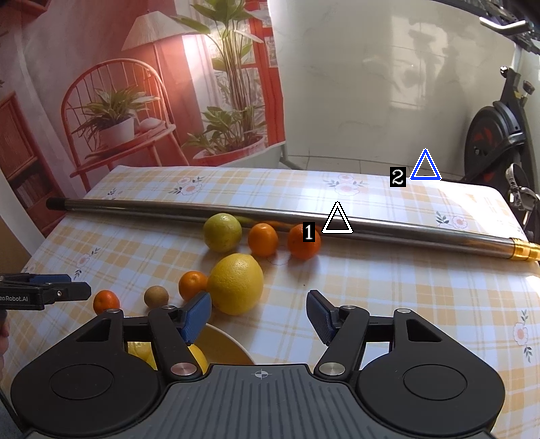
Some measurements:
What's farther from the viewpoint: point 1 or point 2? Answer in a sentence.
It's point 2.
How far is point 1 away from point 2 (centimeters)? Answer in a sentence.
My estimate is 131.0 cm.
